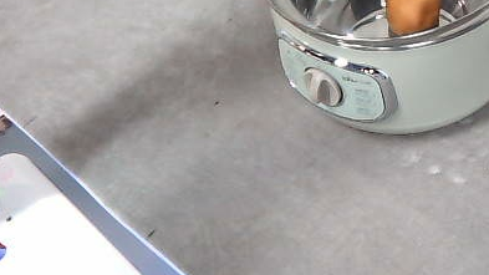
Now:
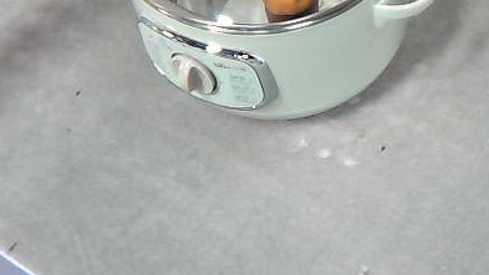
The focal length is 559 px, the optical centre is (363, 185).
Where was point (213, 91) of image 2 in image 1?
[338, 103]
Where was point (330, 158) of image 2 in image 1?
[439, 175]
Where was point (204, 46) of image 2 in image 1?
[333, 60]
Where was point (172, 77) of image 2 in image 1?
[302, 90]
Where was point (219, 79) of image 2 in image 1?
[345, 91]
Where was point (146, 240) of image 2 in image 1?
[265, 237]
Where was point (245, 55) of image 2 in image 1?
[371, 70]
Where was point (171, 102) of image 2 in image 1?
[296, 114]
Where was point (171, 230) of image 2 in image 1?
[287, 230]
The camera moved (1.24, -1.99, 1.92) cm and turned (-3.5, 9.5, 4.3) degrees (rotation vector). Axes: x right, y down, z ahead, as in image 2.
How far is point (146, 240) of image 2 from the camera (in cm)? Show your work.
Same point in image 1: (265, 237)
Lens distortion: small
With the camera's turn undone = (265, 237) rotated by (3.5, -9.5, -4.3) degrees = (170, 215)
Parallax in y = 215 - 240 = -25 px
Pixels from centre = 215 - 185 = 30 px
Depth = (focal length · move down - pixels from centre · move ahead) / parallax = (559 · (-1.99) - 30 · 1.92) / (-25) = (-1112.41 - 57.6) / (-25) = -1170.01 / (-25) = 46.8 cm
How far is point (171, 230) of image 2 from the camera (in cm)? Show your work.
Same point in image 1: (287, 230)
Lens distortion: small
With the camera's turn undone = (287, 230) rotated by (3.5, -9.5, -4.3) degrees = (192, 206)
Parallax in y = 206 - 230 = -24 px
Pixels from centre = 206 - 185 = 21 px
Depth = (focal length · move down - pixels from centre · move ahead) / parallax = (559 · (-1.99) - 21 · 1.92) / (-24) = (-1112.41 - 40.32) / (-24) = -1152.73 / (-24) = 48.0 cm
